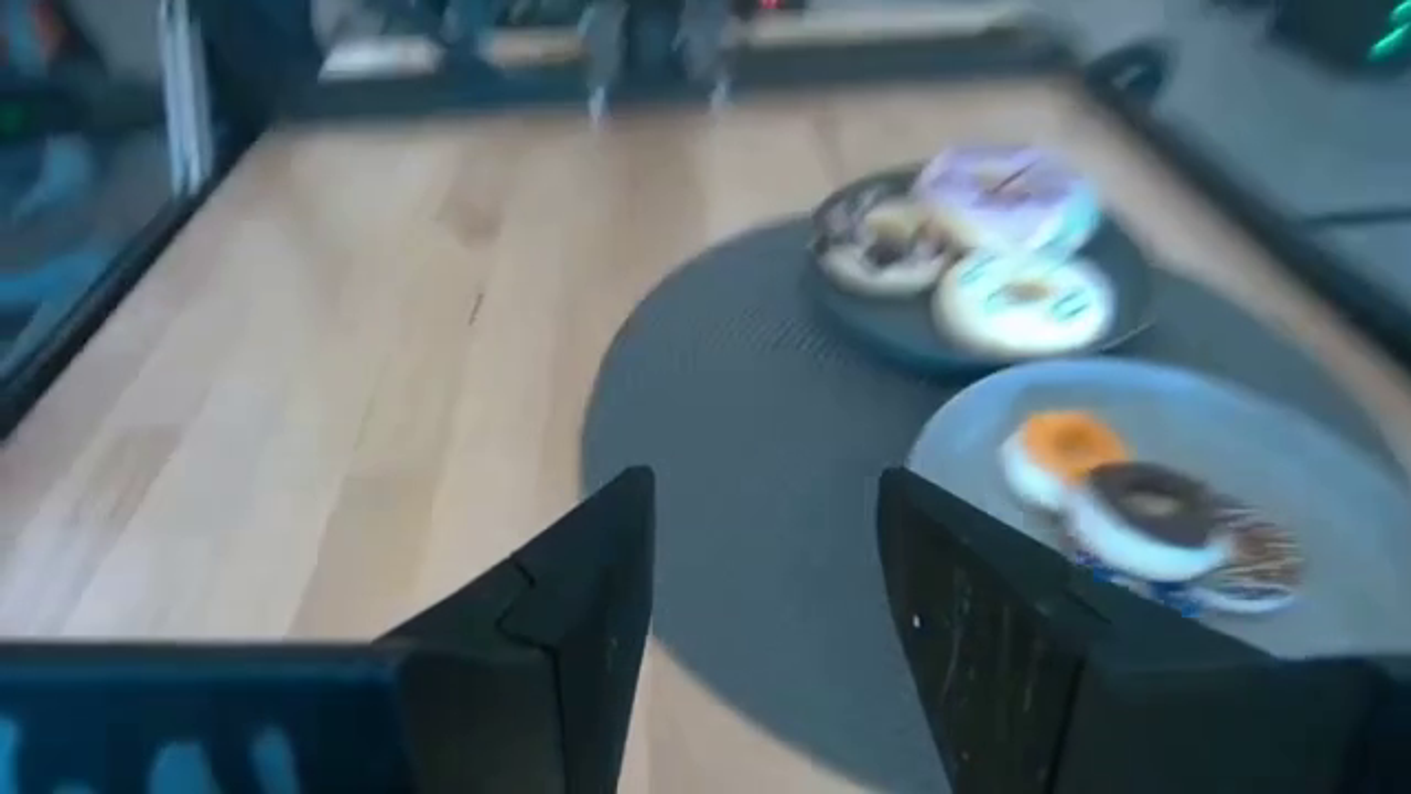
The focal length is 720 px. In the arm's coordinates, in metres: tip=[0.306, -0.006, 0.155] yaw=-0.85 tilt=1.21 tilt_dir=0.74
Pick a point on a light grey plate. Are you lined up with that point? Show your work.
Light grey plate: pixel (1198, 426)
Going straight down, the gripper lands: below the image
Error right in the image ≈ 0.207 m
Error up in the image ≈ 0.164 m
Image right, in the arm's axes = (cos(yaw), sin(yaw)) = (cos(-0.85), sin(-0.85)) = (0.660, -0.751)
Image up, in the arm's axes = (-sin(yaw), cos(yaw)) = (0.751, 0.660)
Move = error right × image right + error up × image up = 0.207 × (0.660, -0.751) + 0.164 × (0.751, 0.660) = (0.260, -0.047) m
Target = tip + move = (0.306, -0.006) + (0.260, -0.047) = (0.566, -0.053) m
Distance to move = √(0.260² + (-0.047)²) = 0.264 m
Lined up (within 0.02 m)? 0.264 ≥ 0.02, so no
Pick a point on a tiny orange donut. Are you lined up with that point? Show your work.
Tiny orange donut: pixel (1070, 444)
Going straight down, the gripper lands: below the image
Error right in the image ≈ 0.135 m
Error up in the image ≈ 0.140 m
Image right, in the arm's axes = (cos(yaw), sin(yaw)) = (cos(-0.85), sin(-0.85)) = (0.660, -0.751)
Image up, in the arm's axes = (-sin(yaw), cos(yaw)) = (0.751, 0.660)
Move = error right × image right + error up × image up = 0.135 × (0.660, -0.751) + 0.140 × (0.751, 0.660) = (0.194, -0.009) m
Target = tip + move = (0.306, -0.006) + (0.194, -0.009) = (0.500, -0.015) m
Distance to move = √(0.194² + (-0.009)²) = 0.194 m
Lined up (within 0.02 m)? 0.194 ≥ 0.02, so no
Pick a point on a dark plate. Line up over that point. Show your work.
Dark plate: pixel (889, 327)
Going straight down, the gripper lands: below the image
Error right in the image ≈ 0.081 m
Error up in the image ≈ 0.244 m
Image right, in the arm's axes = (cos(yaw), sin(yaw)) = (cos(-0.85), sin(-0.85)) = (0.660, -0.751)
Image up, in the arm's axes = (-sin(yaw), cos(yaw)) = (0.751, 0.660)
Move = error right × image right + error up × image up = 0.081 × (0.660, -0.751) + 0.244 × (0.751, 0.660) = (0.237, 0.100) m
Target = tip + move = (0.306, -0.006) + (0.237, 0.100) = (0.543, 0.094) m
Distance to move = √(0.237² + 0.100²) = 0.257 m
Lined up before moving (within 0.02 m)? 0.257 ≥ 0.02, so no
